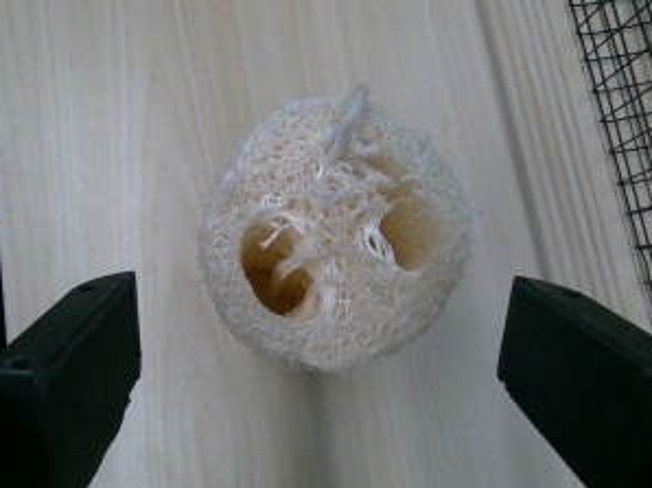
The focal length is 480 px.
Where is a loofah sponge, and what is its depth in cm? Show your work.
Pixel: (335, 228)
Edge pixels: (250, 344), (415, 131)
Apparent span = sqrt((415 - 250)^2 + (344 - 131)^2) = 269 px
True span ≈ 6.0 cm
Depth = focal length * true span / apparent span = 480 * 6.0 / 269 = 10.7 cm
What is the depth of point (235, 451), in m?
0.17
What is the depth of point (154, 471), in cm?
17.4
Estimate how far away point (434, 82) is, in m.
0.20
